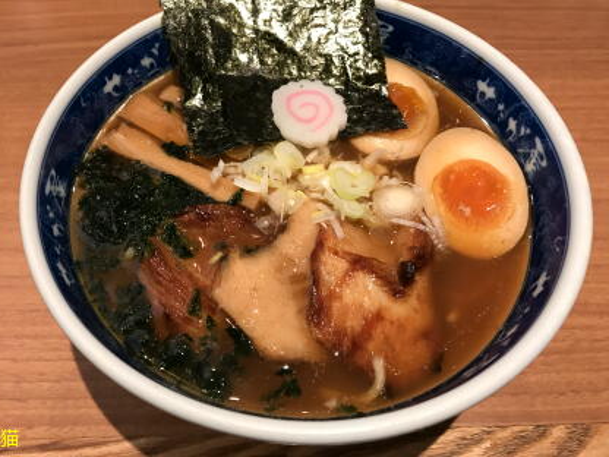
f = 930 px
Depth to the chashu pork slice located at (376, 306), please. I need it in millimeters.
324

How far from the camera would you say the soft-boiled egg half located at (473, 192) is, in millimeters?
361

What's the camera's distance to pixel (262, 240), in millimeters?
359

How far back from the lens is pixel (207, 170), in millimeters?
382

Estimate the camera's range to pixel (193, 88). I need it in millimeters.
393

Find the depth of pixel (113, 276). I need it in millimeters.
348

